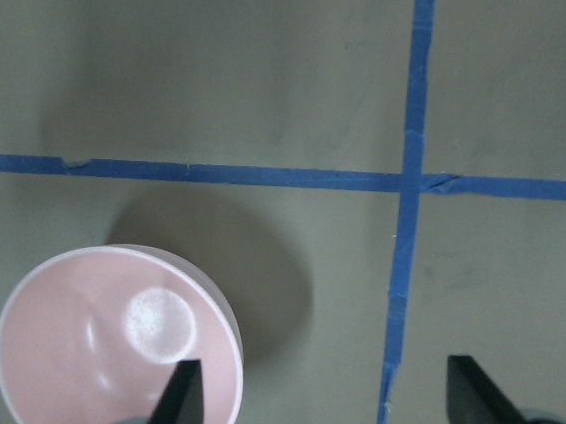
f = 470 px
<question>Quick sanity check: the spot at [367, 163] more than 150 mm out from the camera?</question>
<answer>Yes.</answer>
<question>Estimate the camera's range to the spot at [206, 53]. A rough figure will do.</question>
<answer>242 mm.</answer>
<question>depth from camera for the spot at [240, 39]
A rough figure will do.</question>
<answer>239 mm.</answer>
<question>If you measured straight from the spot at [206, 53] to the spot at [288, 124] with a ruler, what would you get? A rough figure will do.</question>
<answer>56 mm.</answer>
<question>Could you estimate how far the spot at [262, 68] is from the camera? A rough figure will do.</question>
<answer>240 mm.</answer>
<question>how far the spot at [240, 39] from the spot at [367, 163]
A rough figure will do.</question>
<answer>91 mm.</answer>
<question>What's the depth to the spot at [43, 45]? A rough figure will do.</question>
<answer>249 mm.</answer>
<question>For the log: distance between the spot at [43, 45] and the spot at [450, 5]? A rough figure will do.</question>
<answer>211 mm.</answer>
